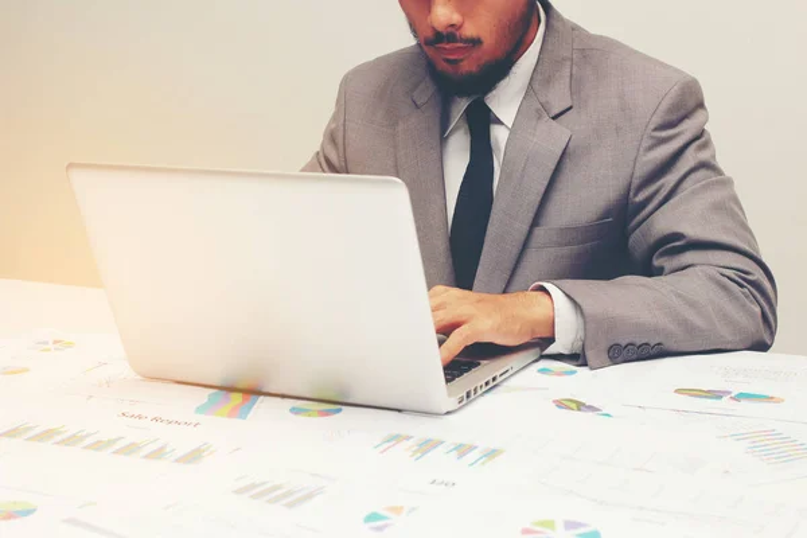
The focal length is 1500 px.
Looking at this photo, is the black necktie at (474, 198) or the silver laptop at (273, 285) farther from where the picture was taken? The black necktie
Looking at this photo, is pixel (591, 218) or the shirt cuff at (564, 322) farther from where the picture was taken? Pixel (591, 218)
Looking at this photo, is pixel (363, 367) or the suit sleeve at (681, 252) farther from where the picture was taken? The suit sleeve at (681, 252)
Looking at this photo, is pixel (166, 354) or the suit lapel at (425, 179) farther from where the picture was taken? The suit lapel at (425, 179)
